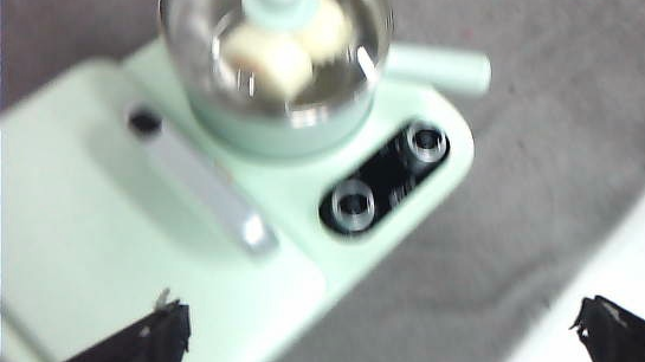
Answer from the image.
Prompt: Figure out if the end effector must move up or down in its own image frame to point at the pot at [201, 5].
Response: Up, in its own frame.

Prompt: Side offset from my fingertips to the pot at [201, 5] (cm)?
Response: Close to 13.4 centimetres to the left.

Prompt: how far forward must the claw go to be level with the pot at [201, 5]
Use cm.
Response: Roughly 30.1 centimetres ahead of the tips.

